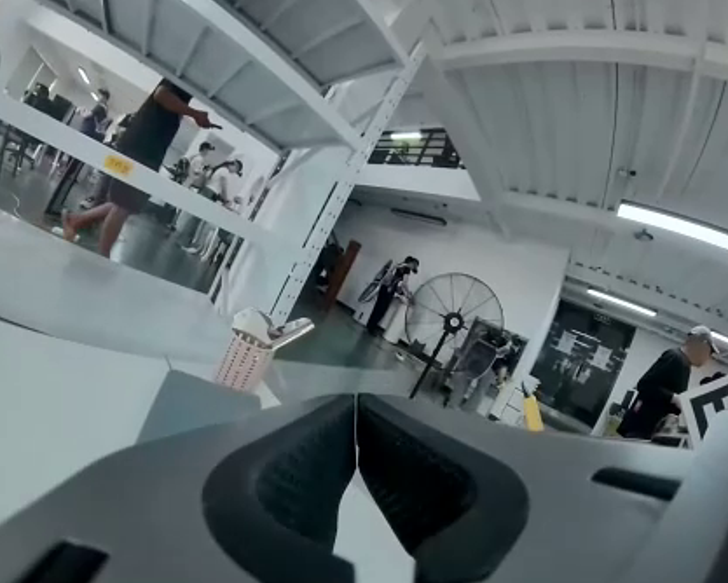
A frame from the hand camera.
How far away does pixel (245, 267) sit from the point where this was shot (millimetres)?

It's roughly 1242 millimetres from the lens.

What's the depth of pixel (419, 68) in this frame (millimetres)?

1658 millimetres or so.

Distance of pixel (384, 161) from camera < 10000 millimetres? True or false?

True.

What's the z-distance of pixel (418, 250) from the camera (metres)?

Around 5.042 metres.

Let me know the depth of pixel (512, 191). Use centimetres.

That's 318.2 centimetres.

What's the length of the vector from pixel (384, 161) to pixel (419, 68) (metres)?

About 3.624 metres.

